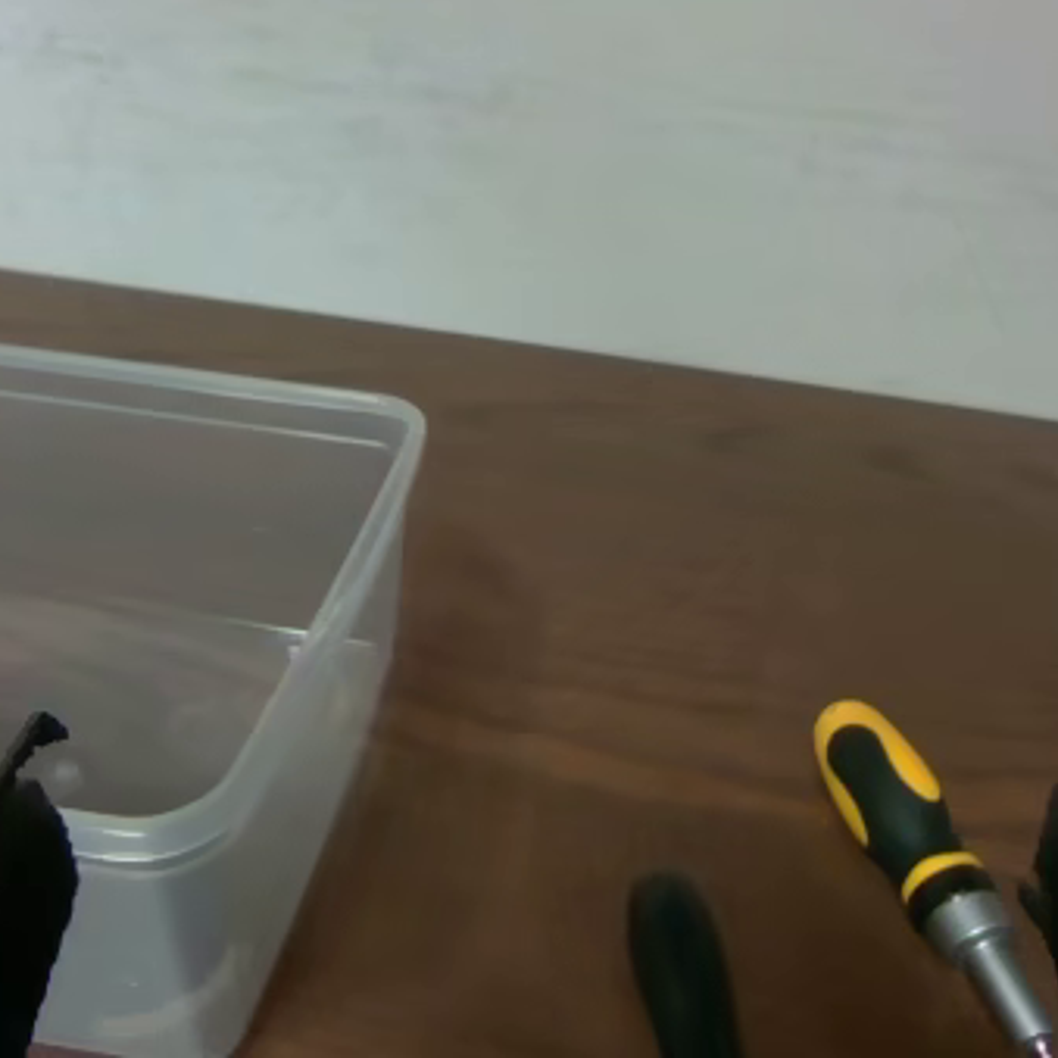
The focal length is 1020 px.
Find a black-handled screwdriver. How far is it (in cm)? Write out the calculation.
Location: (678, 965)
Endpoints: (635, 977), (724, 959)
Apparent size = √((724 - 635)² + (977 - 959)²) = 91 px
Real size ≈ 2.5 cm
Distance from the camera = focal length × real size / apparent size = 1020 × 2.5 / 91 = 28.0 cm
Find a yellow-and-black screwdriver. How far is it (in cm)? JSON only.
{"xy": [912, 825], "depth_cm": 29.1}
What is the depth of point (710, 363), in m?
0.605
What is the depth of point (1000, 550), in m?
0.466
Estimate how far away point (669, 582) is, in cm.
42.7
